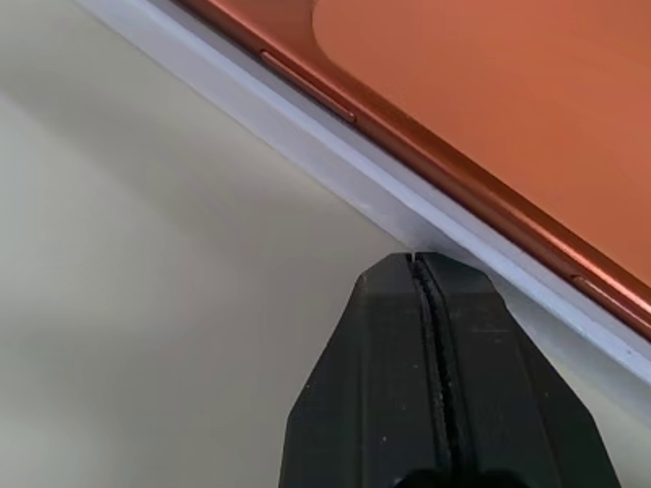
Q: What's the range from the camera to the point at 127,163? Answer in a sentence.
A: From where the picture was taken, the point at 127,163 is about 10.1 cm away.
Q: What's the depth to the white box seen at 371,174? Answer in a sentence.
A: From the viewpoint of this photo, the white box seen at 371,174 is 8.6 cm away.
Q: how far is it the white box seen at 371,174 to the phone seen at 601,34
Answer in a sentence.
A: The direct distance between the white box seen at 371,174 and the phone seen at 601,34 works out to 3.9 cm.
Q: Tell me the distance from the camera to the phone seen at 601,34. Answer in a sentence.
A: Along the camera's viewing axis, the phone seen at 601,34 is 8.9 cm out.
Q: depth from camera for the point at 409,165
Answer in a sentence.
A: From the look of it, the point at 409,165 is 8.5 cm from the camera.
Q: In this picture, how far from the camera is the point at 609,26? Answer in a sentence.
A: The image puts the point at 609,26 at a depth of 9.0 cm.
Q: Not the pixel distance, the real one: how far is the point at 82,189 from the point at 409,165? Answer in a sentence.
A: The point at 82,189 and the point at 409,165 sit about 5.0 cm from each other.
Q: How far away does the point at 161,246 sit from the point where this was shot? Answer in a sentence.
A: From where the picture was taken, the point at 161,246 is about 9.8 cm away.
